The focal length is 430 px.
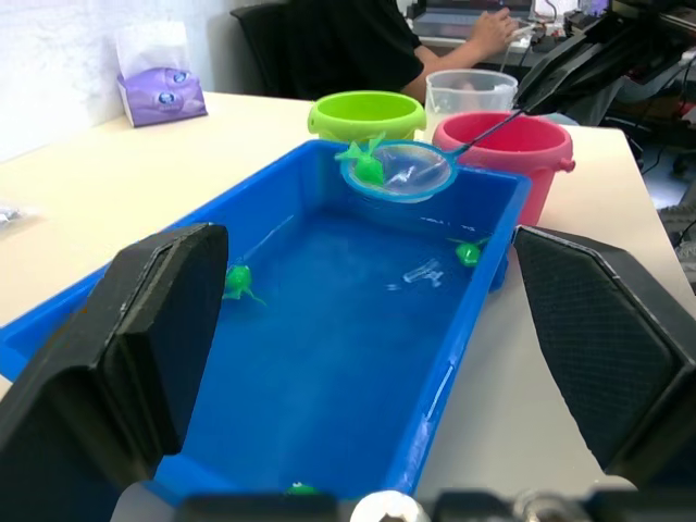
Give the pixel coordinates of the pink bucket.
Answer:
[512, 145]

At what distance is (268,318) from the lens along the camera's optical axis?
0.30 m

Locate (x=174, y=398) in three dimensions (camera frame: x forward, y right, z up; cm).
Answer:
(6.7, -2.7, -2.2)

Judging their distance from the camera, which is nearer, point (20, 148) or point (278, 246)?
point (278, 246)

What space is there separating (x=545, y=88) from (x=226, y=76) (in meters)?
0.82

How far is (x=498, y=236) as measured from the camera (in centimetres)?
25.7

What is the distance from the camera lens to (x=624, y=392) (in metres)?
0.06

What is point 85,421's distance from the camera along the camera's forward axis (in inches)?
2.20

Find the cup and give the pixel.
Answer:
(470, 91)

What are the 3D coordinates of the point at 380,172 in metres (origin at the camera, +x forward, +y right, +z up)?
(0.295, 0.023, 0.059)

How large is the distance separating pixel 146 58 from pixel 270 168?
49.8 cm

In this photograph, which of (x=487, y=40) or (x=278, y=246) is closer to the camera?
(x=278, y=246)

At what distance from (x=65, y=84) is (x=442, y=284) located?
675mm

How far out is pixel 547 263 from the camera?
0.09 metres

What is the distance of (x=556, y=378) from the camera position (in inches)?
3.28

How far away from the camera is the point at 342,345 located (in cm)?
27.8

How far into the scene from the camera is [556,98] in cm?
30.8

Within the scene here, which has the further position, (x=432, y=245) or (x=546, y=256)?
(x=432, y=245)

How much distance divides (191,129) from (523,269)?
684 millimetres
